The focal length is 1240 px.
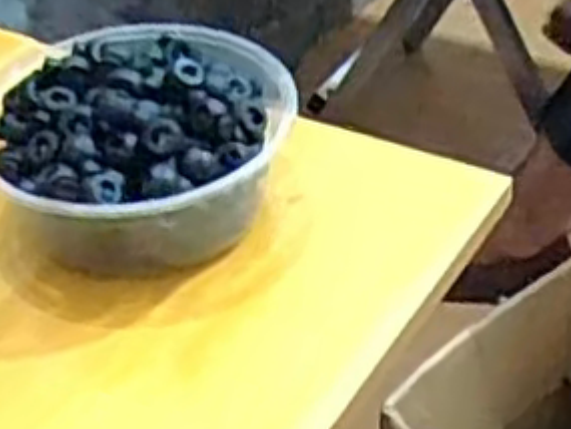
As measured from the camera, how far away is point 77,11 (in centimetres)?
122.0

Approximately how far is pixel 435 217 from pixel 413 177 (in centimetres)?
3.1

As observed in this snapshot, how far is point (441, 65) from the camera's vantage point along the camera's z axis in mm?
1586

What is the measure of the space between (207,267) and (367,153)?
0.356ft

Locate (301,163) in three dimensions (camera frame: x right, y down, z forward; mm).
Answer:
(8, -25, 616)

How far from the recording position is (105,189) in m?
0.520

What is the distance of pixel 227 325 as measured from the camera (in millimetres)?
533

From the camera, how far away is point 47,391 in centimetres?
51.2

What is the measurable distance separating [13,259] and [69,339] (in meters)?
0.060

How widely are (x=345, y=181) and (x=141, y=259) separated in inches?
4.25

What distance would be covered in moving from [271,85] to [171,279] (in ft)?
0.341

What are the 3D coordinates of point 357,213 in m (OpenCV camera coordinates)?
(0.034, 0.000, 0.588)

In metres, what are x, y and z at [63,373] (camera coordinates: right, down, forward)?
(-0.092, 0.066, 0.519)

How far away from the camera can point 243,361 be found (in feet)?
1.702

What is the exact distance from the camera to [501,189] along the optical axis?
1.945 feet

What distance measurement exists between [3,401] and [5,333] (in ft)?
0.132

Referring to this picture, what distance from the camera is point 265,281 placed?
55.6cm

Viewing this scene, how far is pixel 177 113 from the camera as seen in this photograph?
54.5 cm
